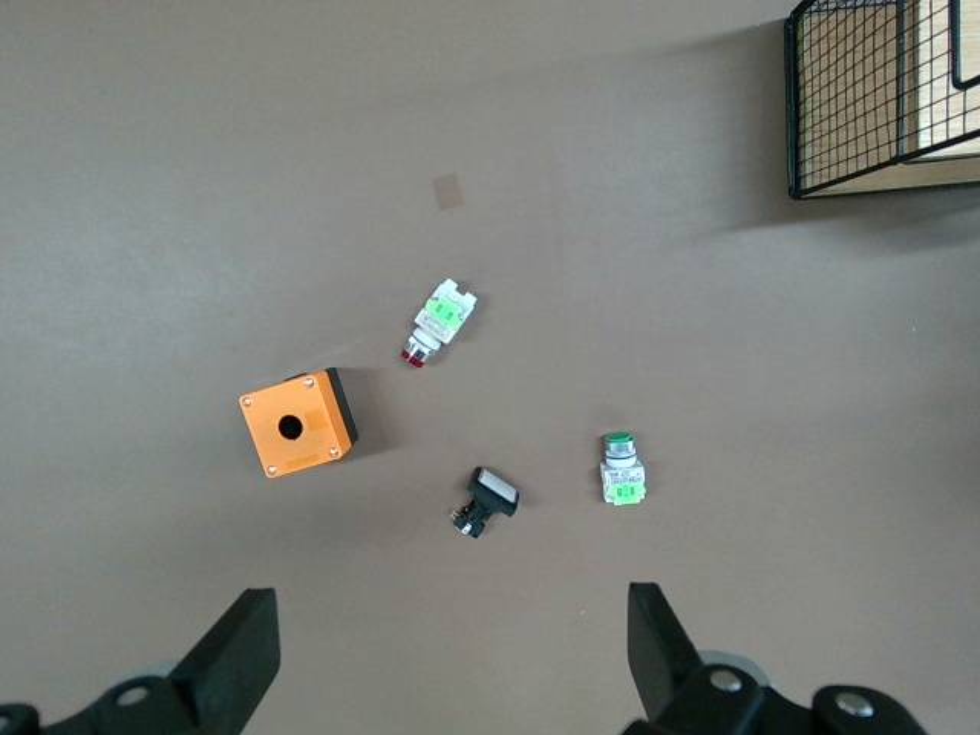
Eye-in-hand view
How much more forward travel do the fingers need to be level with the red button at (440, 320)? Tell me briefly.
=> The red button at (440, 320): 37.7 centimetres.
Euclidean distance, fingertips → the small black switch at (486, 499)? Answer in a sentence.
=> The gap is 39.0 centimetres.
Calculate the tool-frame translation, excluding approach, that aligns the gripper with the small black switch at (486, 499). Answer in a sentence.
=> The alignment correction needed for the small black switch at (486, 499) in the tool frame is 0.1 centimetres to the right and 8.8 centimetres down.
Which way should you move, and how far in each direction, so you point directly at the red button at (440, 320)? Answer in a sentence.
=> You'd go 3.9 centimetres to the left and 7.7 centimetres up.
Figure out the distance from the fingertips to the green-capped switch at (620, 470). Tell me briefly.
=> 40.4 centimetres from the fingertips.
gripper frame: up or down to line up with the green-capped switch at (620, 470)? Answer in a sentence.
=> For pointing at the green-capped switch at (620, 470), the required vertical shift in gripper coordinates is down.
